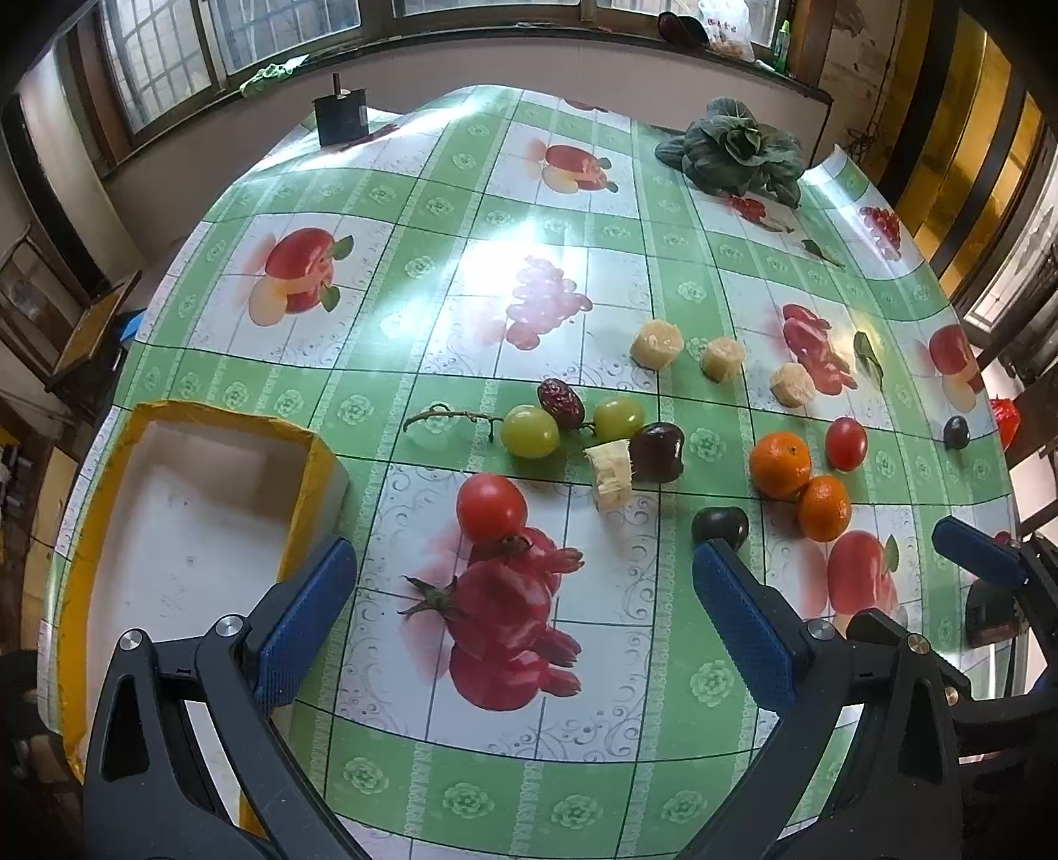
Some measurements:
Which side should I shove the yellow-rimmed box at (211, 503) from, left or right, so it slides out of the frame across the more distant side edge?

left

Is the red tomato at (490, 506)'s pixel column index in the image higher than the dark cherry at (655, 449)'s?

no

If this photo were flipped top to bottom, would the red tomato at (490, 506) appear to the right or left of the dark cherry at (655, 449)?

left

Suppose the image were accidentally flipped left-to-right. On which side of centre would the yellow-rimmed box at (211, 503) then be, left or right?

right

